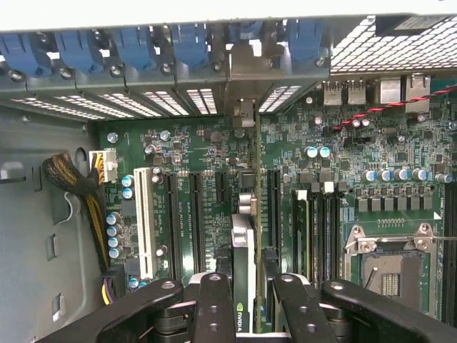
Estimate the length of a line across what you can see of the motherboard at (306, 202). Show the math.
Actual span ≈ 27.7 cm
Opposite edges: (105, 197), (446, 206)
Span in pixels = √((446 - 105)² + (206 - 197)²) = 341 px
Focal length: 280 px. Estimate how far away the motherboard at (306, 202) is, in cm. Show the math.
Distance = focal length × actual span / span in pixels = 280 × 27.7 / 341 = 22.7 cm
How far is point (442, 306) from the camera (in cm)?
23.3
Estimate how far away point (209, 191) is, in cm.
22.6
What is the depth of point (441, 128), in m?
0.22
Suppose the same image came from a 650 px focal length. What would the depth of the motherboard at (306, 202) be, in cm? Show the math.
Distance = focal length × actual span / span in pixels = 650 × 27.7 / 341 = 52.8 cm
